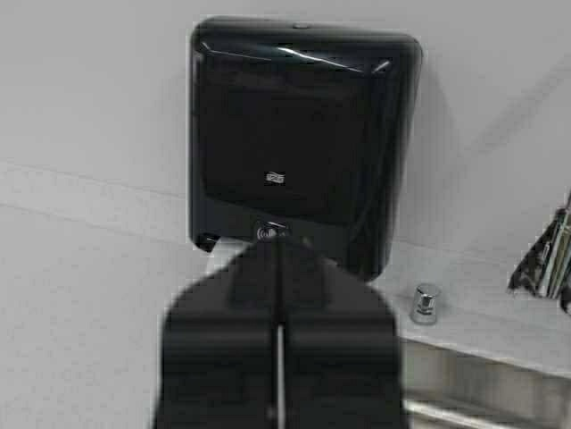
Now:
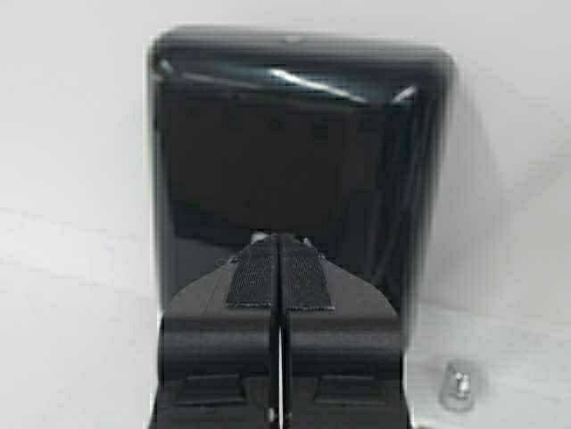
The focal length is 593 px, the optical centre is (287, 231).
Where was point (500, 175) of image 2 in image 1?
[457, 136]
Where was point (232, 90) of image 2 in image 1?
[255, 63]
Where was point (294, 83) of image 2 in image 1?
[301, 58]
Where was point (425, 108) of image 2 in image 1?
[396, 78]
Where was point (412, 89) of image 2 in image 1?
[387, 63]
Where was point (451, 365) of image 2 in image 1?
[419, 287]
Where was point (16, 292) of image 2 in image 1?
[63, 237]
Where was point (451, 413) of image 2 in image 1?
[420, 327]
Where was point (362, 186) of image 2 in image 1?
[350, 135]
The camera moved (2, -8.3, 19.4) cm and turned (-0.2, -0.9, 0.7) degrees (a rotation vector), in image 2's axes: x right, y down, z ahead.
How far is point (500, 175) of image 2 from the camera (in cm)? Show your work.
In image 1: (457, 136)
Lens distortion: small
Without the rotation = (457, 136) rotated by (0.2, 0.9, -0.7) degrees = (466, 131)
Disparity in y = 131 - 175 = -44 px
Pixels from centre = 131 - 231 = -100 px
Depth = (focal length * move down - pixels from centre * move ahead) / disparity = (593 * (-8.3) - (-100) * 19.4) / (-44) = (-4921.9 - (-1940)) / (-44) = -2981.9 / (-44) = 67.8 cm
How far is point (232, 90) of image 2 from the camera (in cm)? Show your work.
In image 1: (255, 63)
Lens distortion: small
Without the rotation = (255, 63) rotated by (0.2, 0.9, -0.7) degrees = (262, 61)
Disparity in x = 262 - 232 = 30 px
Pixels from centre = 262 - 287 = -25 px
Depth = (focal length * move right - pixels from centre * move ahead) / disparity = (593 * 2 - (-25) * 19.4) / 30 = (1186 - (-485)) / 30 = 1671 / 30 = 55.7 cm
